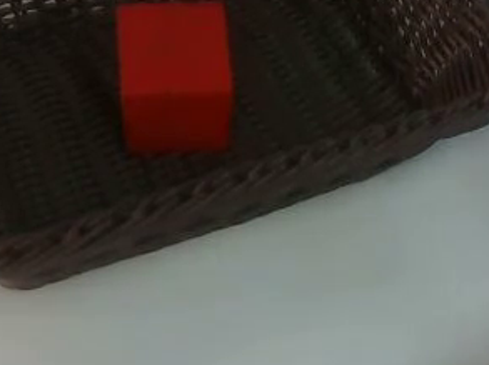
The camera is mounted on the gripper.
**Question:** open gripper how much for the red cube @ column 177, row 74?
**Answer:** ~5.0 centimeters.

